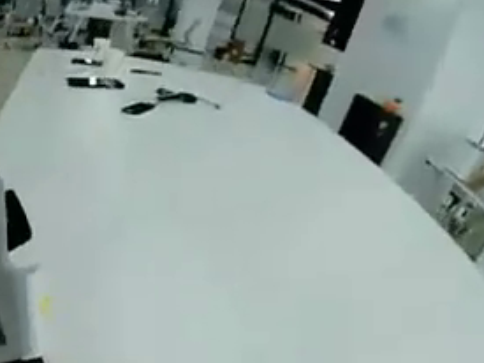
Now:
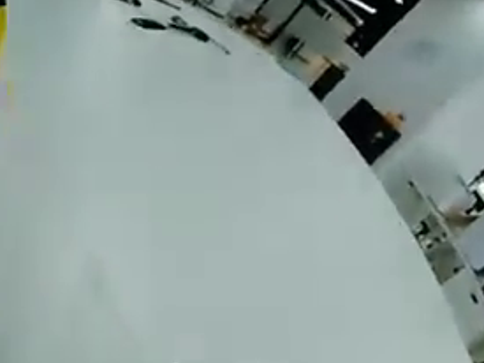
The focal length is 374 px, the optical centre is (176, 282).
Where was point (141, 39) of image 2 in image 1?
[134, 125]
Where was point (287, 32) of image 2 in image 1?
[267, 47]
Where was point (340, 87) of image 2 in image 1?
[332, 91]
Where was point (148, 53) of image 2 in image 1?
[143, 135]
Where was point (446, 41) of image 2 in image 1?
[411, 7]
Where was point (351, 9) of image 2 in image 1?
[317, 4]
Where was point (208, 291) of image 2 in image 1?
[249, 362]
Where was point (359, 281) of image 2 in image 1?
[389, 297]
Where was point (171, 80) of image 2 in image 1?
[172, 162]
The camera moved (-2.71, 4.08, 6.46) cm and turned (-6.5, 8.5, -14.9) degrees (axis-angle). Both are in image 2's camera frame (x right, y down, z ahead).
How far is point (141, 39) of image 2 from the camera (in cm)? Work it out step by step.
In image 1: (134, 125)
Lens distortion: too large to triangulate
Estimated depth ≈ 63.2 cm
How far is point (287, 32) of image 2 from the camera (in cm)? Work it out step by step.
In image 1: (267, 47)
Lens distortion: too large to triangulate
Estimated depth ≈ 488.1 cm
